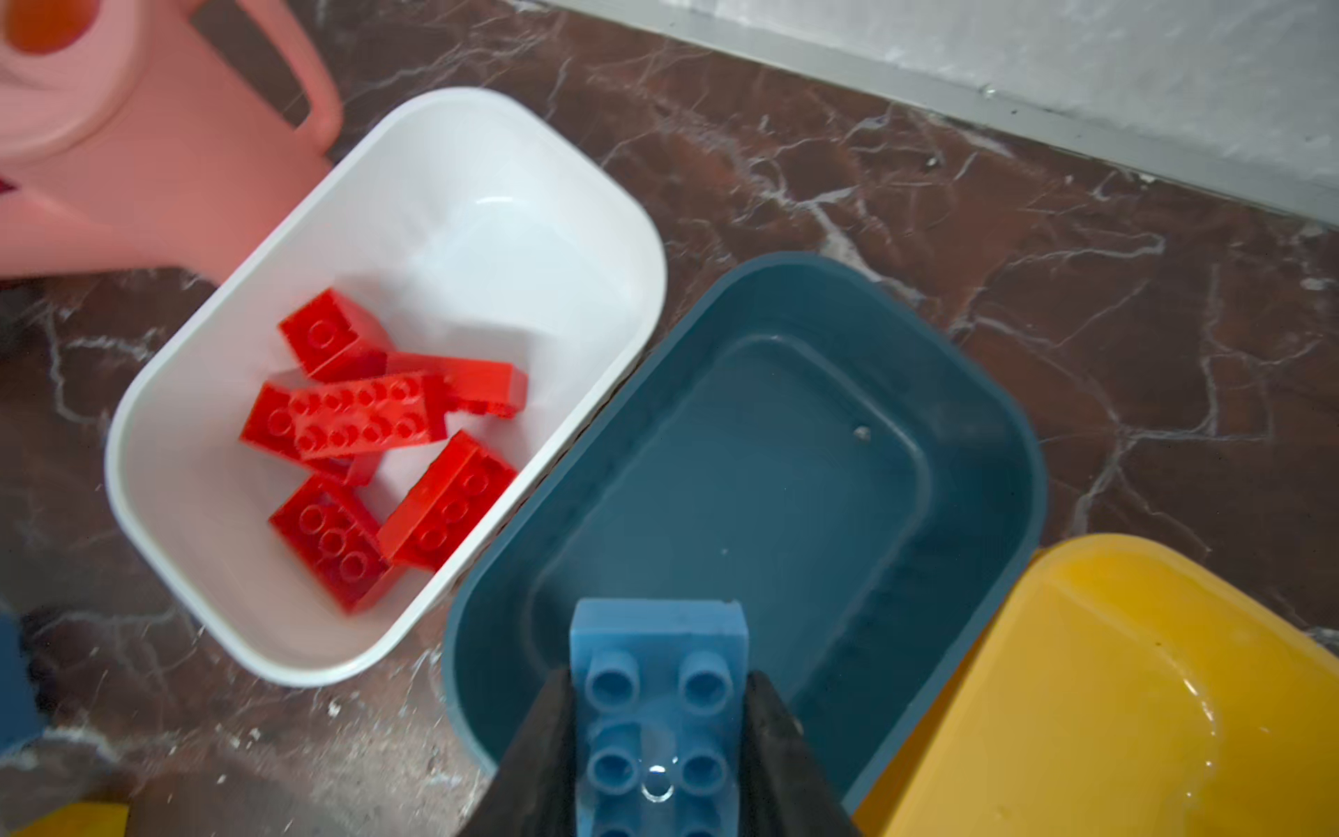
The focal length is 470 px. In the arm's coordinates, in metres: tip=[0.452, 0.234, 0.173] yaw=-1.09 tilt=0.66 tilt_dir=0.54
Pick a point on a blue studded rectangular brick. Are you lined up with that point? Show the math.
Blue studded rectangular brick: at (657, 655)
Spot straight below the gripper: (647, 691)
Error right in the picture: about 0.003 m
Error up in the picture: about 0.010 m
Picture right, in the arm's axes = (cos(yaw), sin(yaw)) = (cos(-1.09), sin(-1.09)) = (0.462, -0.887)
Picture up, in the arm's axes = (-sin(yaw), cos(yaw)) = (0.887, 0.462)
Move = error right * picture right + error up * picture up = 0.003 * (0.462, -0.887) + 0.010 * (0.887, 0.462) = (0.010, 0.002) m
Goal = tip + move = (0.452, 0.234) + (0.010, 0.002) = (0.462, 0.236) m
Distance to move = sqrt(0.010^2 + 0.002^2) = 0.010 m
Lined up (within 0.02 m)? 0.010 < 0.02, so yes
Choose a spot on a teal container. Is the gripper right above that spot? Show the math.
Teal container: at (806, 469)
Spot straight below the gripper: (647, 691)
Error right in the picture: about 0.078 m
Error up in the picture: about 0.056 m
Picture right, in the arm's axes = (cos(yaw), sin(yaw)) = (cos(-1.09), sin(-1.09)) = (0.462, -0.887)
Picture up, in the arm's axes = (-sin(yaw), cos(yaw)) = (0.887, 0.462)
Move = error right * picture right + error up * picture up = 0.078 * (0.462, -0.887) + 0.056 * (0.887, 0.462) = (0.086, -0.043) m
Goal = tip + move = (0.452, 0.234) + (0.086, -0.043) = (0.538, 0.191) m
Distance to move = sqrt(0.086^2 + (-0.043)^2) = 0.096 m
Lined up (within 0.02 m)? 0.096 >= 0.02, so no
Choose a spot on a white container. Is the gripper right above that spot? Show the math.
White container: at (499, 254)
Spot straight below the gripper: (647, 691)
Error right in the picture: about -0.093 m
Error up in the picture: about 0.176 m
Picture right, in the arm's axes = (cos(yaw), sin(yaw)) = (cos(-1.09), sin(-1.09)) = (0.462, -0.887)
Picture up, in the arm's axes = (-sin(yaw), cos(yaw)) = (0.887, 0.462)
Move = error right * picture right + error up * picture up = -0.093 * (0.462, -0.887) + 0.176 * (0.887, 0.462) = (0.113, 0.164) m
Goal = tip + move = (0.452, 0.234) + (0.113, 0.164) = (0.565, 0.398) m
Distance to move = sqrt(0.113^2 + 0.164^2) = 0.199 m
Lined up (within 0.02 m)? 0.199 >= 0.02, so no
